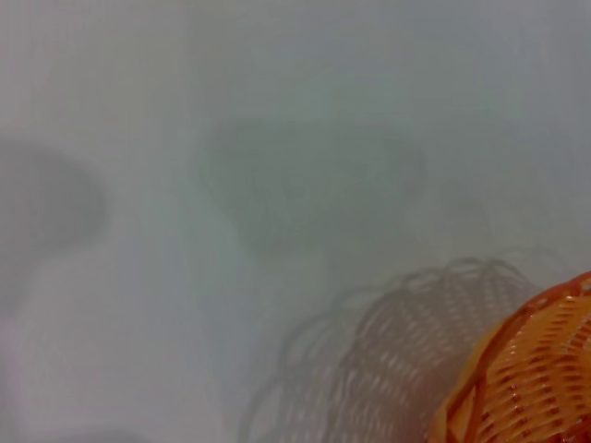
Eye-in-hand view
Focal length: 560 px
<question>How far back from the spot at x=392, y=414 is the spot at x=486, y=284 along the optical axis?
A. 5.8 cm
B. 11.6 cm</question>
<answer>A</answer>
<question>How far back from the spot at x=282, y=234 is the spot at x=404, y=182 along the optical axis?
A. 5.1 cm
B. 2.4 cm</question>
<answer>A</answer>
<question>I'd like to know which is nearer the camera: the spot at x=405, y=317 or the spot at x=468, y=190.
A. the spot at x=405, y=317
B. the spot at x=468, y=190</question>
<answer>A</answer>
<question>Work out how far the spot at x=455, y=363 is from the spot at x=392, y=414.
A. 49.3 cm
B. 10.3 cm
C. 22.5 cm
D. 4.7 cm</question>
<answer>D</answer>
